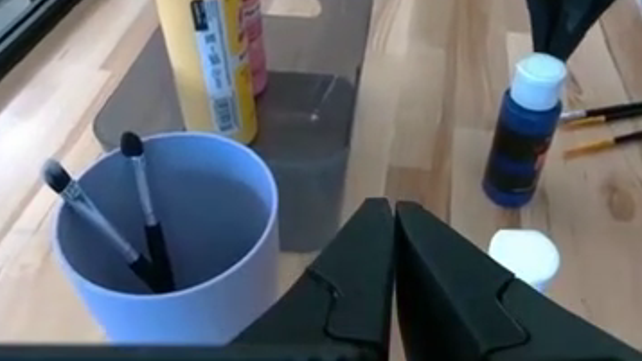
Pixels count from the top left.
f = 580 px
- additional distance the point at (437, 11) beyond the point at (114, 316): 356 millimeters
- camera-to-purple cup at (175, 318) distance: 193 millimeters
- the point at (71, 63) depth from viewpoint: 494 millimeters
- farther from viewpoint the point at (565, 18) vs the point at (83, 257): the point at (565, 18)
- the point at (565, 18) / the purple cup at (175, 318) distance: 310 millimeters
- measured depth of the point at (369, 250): 83 millimeters
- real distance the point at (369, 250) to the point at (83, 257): 158 millimeters
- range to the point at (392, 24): 537 millimeters
